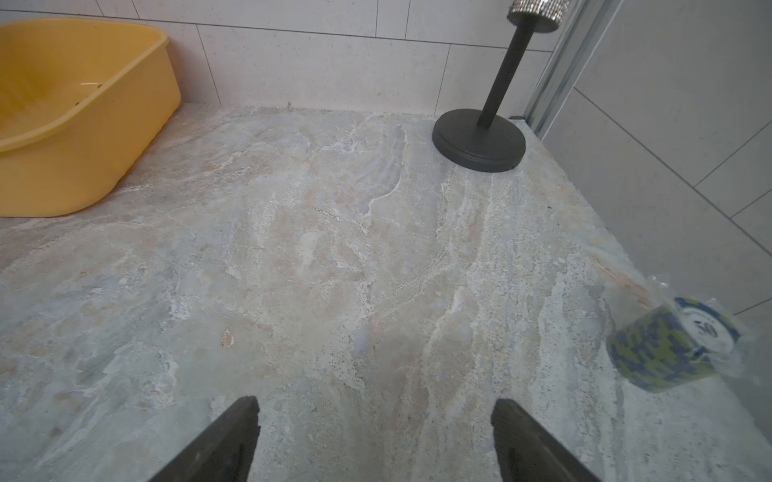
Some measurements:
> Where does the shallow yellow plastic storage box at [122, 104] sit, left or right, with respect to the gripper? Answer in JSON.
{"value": "left"}
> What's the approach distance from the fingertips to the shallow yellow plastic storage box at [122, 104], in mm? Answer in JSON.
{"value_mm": 219}
